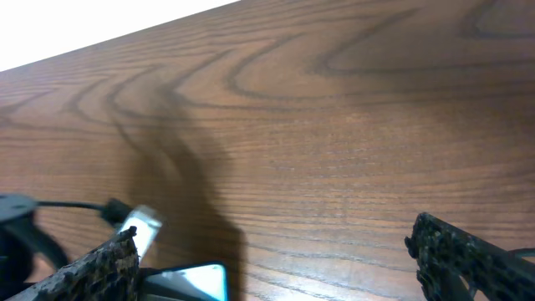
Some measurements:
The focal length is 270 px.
how much up/down does the arm need to go, in the end effector's frame, to face the phone at [194, 283] straight on
Answer in meters. Just the number. Count down as positive. Answer: 0.158
What's the sideways correction so the jaws line up with the phone at [194, 283]? Answer in meters. Just the number. Count right as positive. Answer: -0.070
Given the gripper's current pointing direction, how far ahead of the fingertips is the phone at [194, 283]? Answer in meters. Just the number. Answer: 0.114
